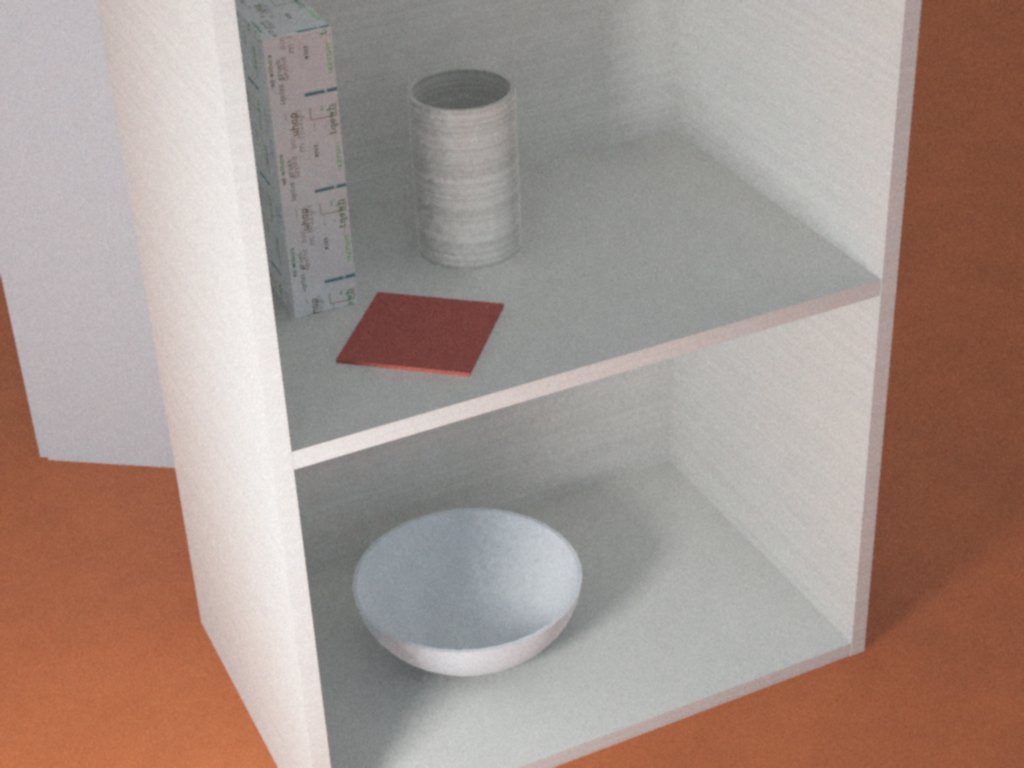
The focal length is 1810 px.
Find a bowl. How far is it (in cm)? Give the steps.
Location: (467, 590)
Opposite edges: (353, 592), (579, 592)
Size in the image = 579 - 353 = 226 px
Actual size: about 15.8 cm
Depth = focal length * actual size / size in the image = 1810 * 15.8 / 226 = 126.5 cm
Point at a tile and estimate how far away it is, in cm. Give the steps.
Location: (421, 334)
Opposite edges: (355, 327), (487, 340)
Size in the image = sqrt((487 - 355)^2 + (340 - 327)^2) = 133 px
Actual size: about 8.1 cm
Depth = focal length * actual size / size in the image = 1810 * 8.1 / 133 = 110.2 cm
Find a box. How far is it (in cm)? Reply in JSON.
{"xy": [298, 153], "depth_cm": 104.5}
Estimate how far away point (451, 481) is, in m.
1.374
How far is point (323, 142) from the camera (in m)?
1.049
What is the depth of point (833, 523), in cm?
124.8
